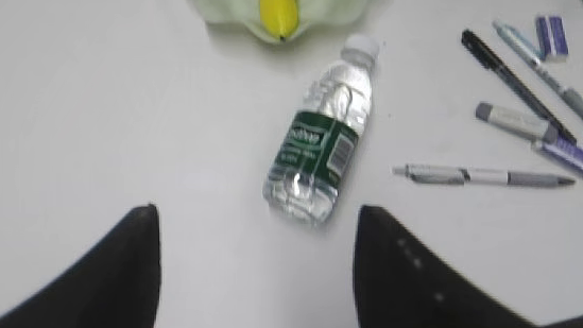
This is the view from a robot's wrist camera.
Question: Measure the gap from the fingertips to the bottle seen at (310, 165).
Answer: roughly 31.5 cm

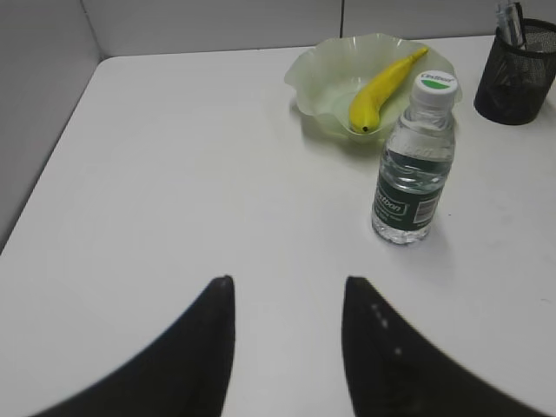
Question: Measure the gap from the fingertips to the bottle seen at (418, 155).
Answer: roughly 25.8 cm

